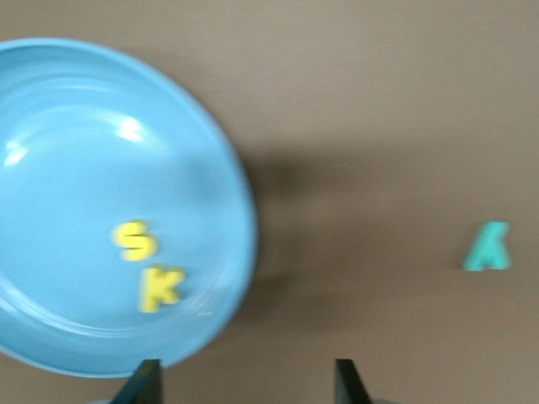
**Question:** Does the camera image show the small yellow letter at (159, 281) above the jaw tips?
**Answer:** yes

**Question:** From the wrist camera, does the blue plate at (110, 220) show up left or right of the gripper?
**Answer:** left

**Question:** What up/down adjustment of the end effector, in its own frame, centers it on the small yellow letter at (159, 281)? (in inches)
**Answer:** up by 1.0 in

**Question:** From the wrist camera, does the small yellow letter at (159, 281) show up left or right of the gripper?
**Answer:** left

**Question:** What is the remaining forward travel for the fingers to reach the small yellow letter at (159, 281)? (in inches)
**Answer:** approximately 2.8 in

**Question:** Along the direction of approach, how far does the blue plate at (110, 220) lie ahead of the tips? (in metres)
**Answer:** approximately 0.065 m

